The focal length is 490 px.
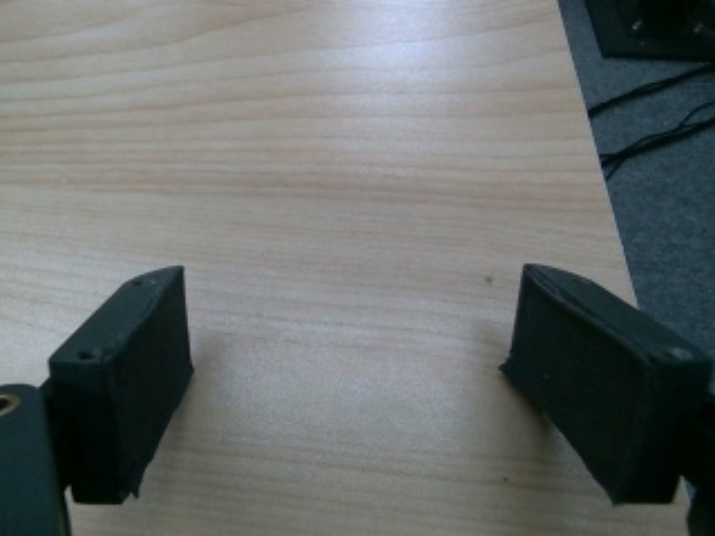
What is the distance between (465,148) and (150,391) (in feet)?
0.350

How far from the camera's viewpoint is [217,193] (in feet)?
0.421

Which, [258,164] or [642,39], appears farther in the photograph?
[642,39]

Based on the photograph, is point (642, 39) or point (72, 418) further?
point (642, 39)

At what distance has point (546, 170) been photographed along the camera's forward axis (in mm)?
138

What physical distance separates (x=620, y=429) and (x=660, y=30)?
5.013ft

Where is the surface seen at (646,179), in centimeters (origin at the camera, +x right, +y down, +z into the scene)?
(58.8, -18.1, 104.9)

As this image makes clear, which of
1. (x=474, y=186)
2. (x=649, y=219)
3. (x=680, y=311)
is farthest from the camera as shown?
(x=649, y=219)

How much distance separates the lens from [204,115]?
142 mm

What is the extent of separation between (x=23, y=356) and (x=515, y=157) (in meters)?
0.135

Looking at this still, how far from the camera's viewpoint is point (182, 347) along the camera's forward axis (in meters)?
0.084

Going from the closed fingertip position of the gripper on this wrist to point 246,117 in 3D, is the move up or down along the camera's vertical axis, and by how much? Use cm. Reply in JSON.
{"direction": "up", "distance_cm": 5.2}

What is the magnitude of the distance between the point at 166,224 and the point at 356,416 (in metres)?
0.068

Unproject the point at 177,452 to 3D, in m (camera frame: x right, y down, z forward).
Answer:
(-0.037, 0.038, 0.096)

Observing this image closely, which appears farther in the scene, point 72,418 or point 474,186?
point 474,186

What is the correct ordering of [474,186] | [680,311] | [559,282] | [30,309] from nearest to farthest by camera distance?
[559,282] < [30,309] < [474,186] < [680,311]

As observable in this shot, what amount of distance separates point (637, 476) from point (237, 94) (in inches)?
5.34

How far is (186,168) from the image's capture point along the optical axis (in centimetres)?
13.2

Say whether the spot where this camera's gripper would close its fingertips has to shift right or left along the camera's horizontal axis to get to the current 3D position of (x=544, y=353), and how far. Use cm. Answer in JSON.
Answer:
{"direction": "right", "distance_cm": 3.3}

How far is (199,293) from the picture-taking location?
0.114 meters

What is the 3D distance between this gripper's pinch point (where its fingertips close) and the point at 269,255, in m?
0.023

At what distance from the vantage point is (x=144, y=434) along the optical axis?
2.73 inches

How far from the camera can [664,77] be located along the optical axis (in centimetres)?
121.0

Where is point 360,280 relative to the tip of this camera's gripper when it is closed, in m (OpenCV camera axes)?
(0.002, -0.003, 0.005)

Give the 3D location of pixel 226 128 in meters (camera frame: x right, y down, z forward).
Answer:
(-0.039, -0.041, 0.140)

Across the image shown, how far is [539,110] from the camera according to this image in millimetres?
149

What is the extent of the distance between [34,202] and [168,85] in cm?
5.4
